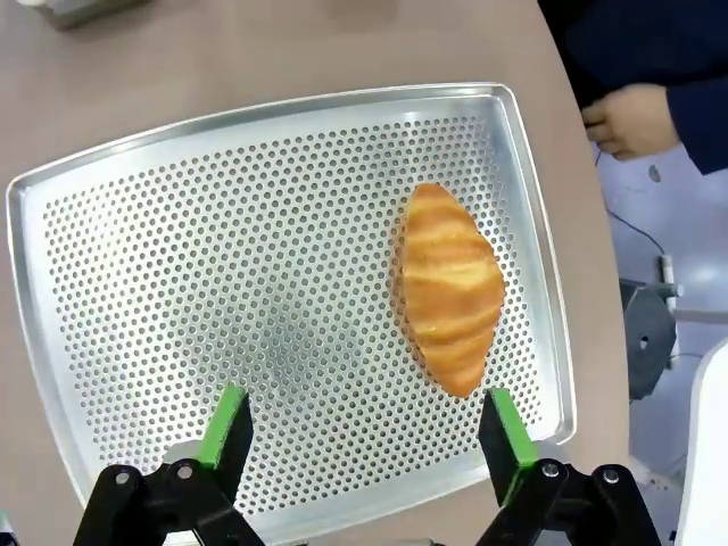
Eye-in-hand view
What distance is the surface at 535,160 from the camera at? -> I'd say 0.316 m.
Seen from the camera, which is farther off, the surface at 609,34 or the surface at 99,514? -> The surface at 609,34.
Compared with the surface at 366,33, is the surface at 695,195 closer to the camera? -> Nope
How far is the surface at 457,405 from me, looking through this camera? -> I'd estimate 0.297 m.
